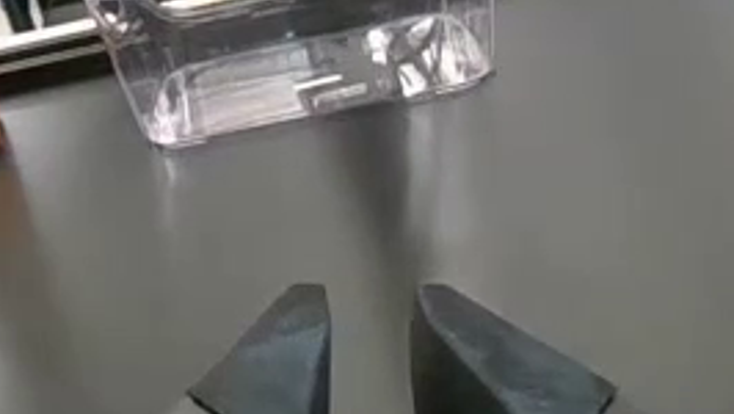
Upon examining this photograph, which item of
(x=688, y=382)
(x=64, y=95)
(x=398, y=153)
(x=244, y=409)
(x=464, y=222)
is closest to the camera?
(x=244, y=409)

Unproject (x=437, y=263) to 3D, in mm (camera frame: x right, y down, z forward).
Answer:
(31, 25, 414)

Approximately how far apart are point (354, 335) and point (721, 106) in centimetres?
25.7

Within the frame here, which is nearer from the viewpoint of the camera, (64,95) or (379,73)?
(379,73)

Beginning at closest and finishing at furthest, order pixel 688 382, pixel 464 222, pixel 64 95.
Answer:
1. pixel 688 382
2. pixel 464 222
3. pixel 64 95

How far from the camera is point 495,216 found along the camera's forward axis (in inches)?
17.41

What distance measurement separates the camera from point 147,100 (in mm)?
568

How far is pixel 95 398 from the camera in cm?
36.6

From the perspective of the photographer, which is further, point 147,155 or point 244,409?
point 147,155

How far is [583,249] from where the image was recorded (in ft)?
1.327

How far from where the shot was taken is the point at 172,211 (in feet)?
1.647

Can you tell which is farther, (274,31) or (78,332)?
(274,31)

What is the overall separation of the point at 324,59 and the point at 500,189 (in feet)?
0.552

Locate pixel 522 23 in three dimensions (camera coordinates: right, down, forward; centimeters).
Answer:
(11.4, -13.8, 67.4)

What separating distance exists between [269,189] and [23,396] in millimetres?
184

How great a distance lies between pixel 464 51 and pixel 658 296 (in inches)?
10.08

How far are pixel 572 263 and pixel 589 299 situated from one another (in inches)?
1.10

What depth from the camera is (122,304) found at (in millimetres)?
425

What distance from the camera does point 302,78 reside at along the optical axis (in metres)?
0.577

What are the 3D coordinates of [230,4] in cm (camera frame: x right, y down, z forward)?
(-8.5, -12.5, 54.1)

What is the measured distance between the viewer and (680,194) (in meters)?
0.430

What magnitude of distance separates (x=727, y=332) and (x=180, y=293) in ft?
0.772

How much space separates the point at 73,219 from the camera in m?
0.517
